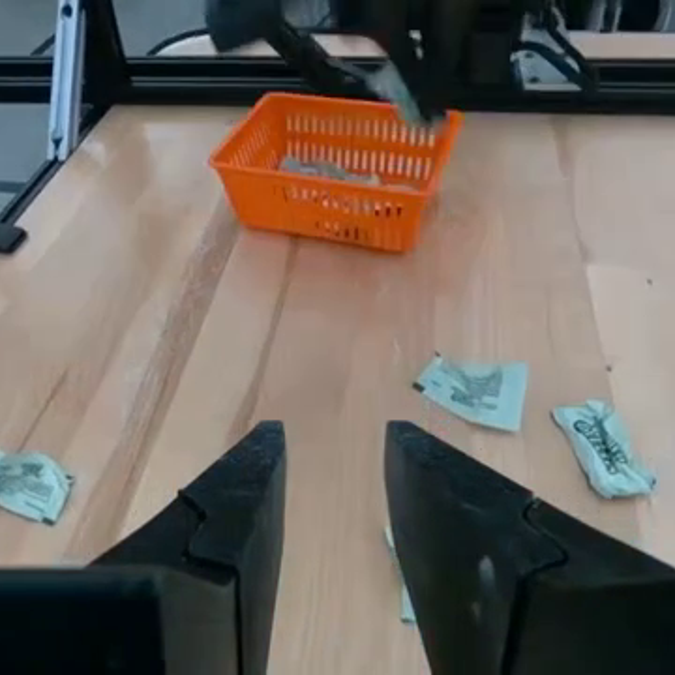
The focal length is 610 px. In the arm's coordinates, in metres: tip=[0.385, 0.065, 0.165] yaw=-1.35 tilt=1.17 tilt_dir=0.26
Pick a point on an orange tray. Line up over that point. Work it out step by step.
Orange tray: pixel (351, 134)
Where the gripper would land: below the picture
Gap right in the picture ≈ 0.038 m
Gap up in the picture ≈ 0.382 m
Picture right, in the arm's axes = (cos(yaw), sin(yaw)) = (cos(-1.35), sin(-1.35)) = (0.219, -0.976)
Picture up, in the arm's axes = (-sin(yaw), cos(yaw)) = (0.976, 0.219)
Move = gap right × picture right + gap up × picture up = 0.038 × (0.219, -0.976) + 0.382 × (0.976, 0.219) = (0.381, 0.047) m
New position = tip + move = (0.385, 0.065) + (0.381, 0.047) = (0.766, 0.112) m
Length of the move = √(0.381² + 0.047²) = 0.384 m
Already lined up (within 0.02 m)? 0.384 ≥ 0.02, so no
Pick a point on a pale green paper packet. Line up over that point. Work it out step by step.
Pale green paper packet: pixel (593, 428)
Where the gripper would land: below the picture
Gap right in the picture ≈ 0.133 m
Gap up in the picture ≈ 0.123 m
Picture right, in the arm's axes = (cos(yaw), sin(yaw)) = (cos(-1.35), sin(-1.35)) = (0.219, -0.976)
Picture up, in the arm's axes = (-sin(yaw), cos(yaw)) = (0.976, 0.219)
Move = gap right × picture right + gap up × picture up = 0.133 × (0.219, -0.976) + 0.123 × (0.976, 0.219) = (0.149, -0.103) m
New position = tip + move = (0.385, 0.065) + (0.149, -0.103) = (0.534, -0.038) m
Length of the move = √(0.149² + (-0.103)²) = 0.181 m
Already lined up (within 0.02 m)? 0.181 ≥ 0.02, so no
